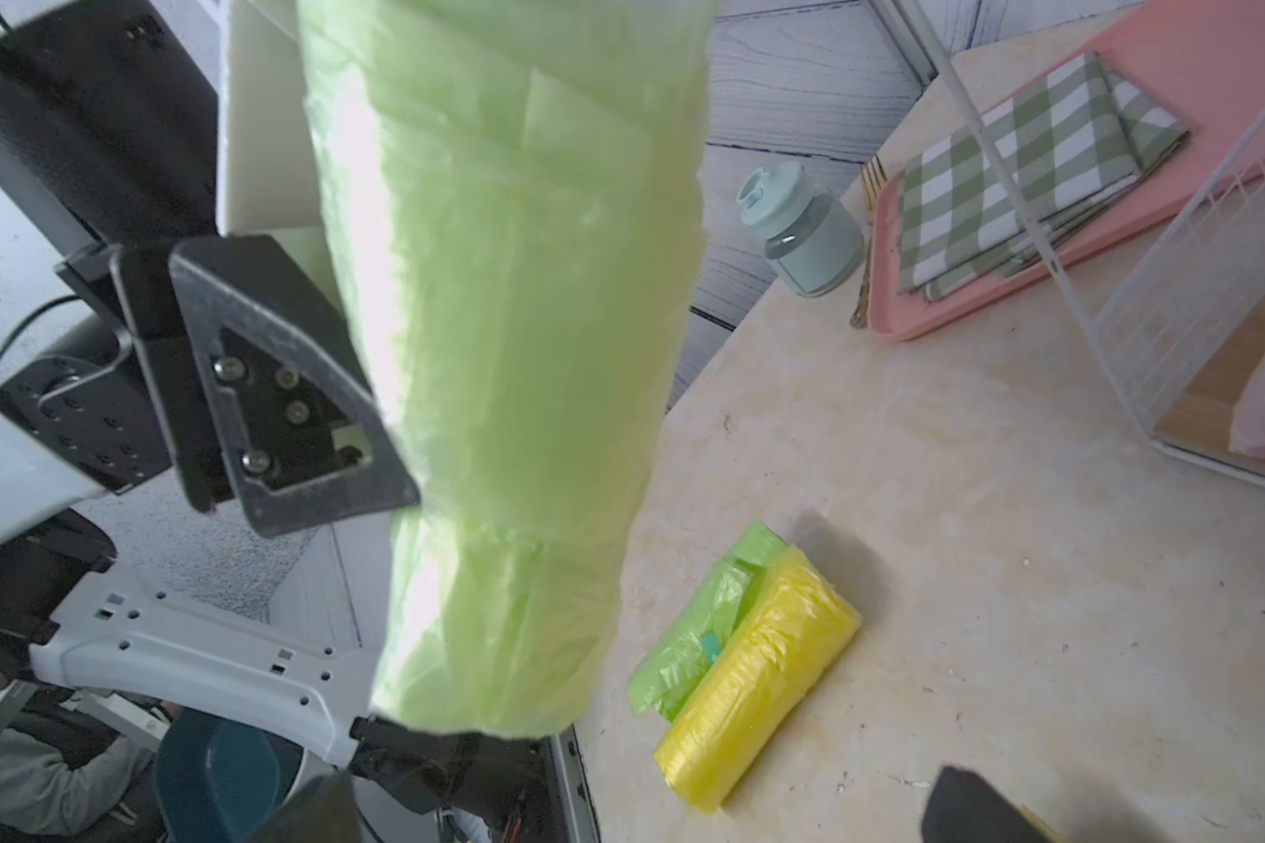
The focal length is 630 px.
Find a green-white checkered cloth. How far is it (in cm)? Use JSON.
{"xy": [1083, 133], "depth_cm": 41.3}
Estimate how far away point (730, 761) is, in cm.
34.5
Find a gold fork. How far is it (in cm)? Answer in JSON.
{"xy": [873, 168], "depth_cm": 60.1}
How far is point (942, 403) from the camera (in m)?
0.40
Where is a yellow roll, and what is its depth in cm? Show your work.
Location: (798, 625)
Edge pixels: (668, 784), (827, 582)
Size in the image = √((827 − 668)² + (784 − 582)²) = 257 px
Real size ≈ 13.6 cm
Depth = focal length × real size ÷ size in the image = 630 × 13.6 ÷ 257 = 33.3 cm
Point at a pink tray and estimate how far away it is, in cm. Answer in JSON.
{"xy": [1213, 44], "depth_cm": 39.4}
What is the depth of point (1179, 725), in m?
0.23
